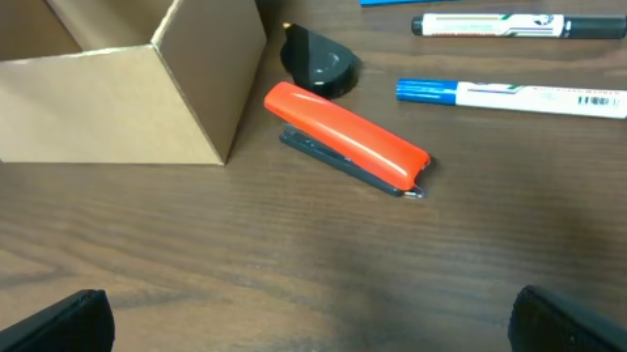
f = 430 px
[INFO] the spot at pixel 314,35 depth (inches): 13
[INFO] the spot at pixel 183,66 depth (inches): 9
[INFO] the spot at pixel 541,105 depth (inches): 10
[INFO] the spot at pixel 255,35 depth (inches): 13
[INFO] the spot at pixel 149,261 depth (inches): 10
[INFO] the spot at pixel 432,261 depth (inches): 9
